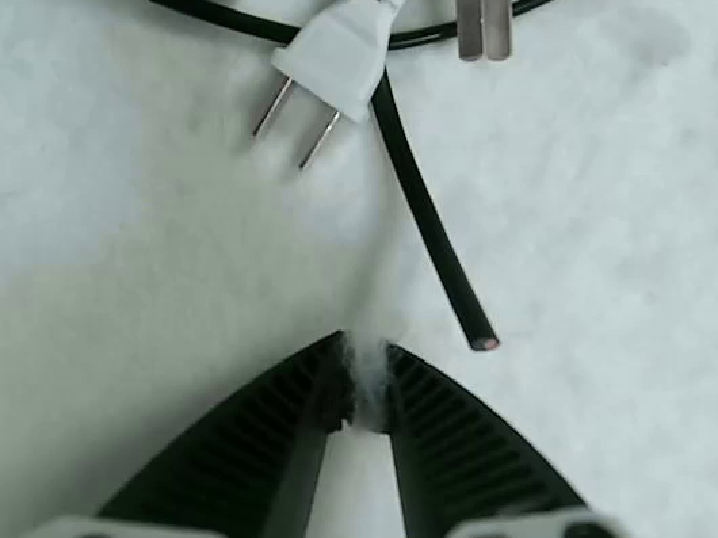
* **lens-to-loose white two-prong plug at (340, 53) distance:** 13.4 centimeters.
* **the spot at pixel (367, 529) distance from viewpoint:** 13.1 centimeters.
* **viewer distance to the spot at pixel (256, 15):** 14.1 centimeters.
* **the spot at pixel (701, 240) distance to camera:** 13.3 centimeters.
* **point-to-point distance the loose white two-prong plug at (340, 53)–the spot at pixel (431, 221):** 4.2 centimeters.
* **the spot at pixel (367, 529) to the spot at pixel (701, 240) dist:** 9.6 centimeters.
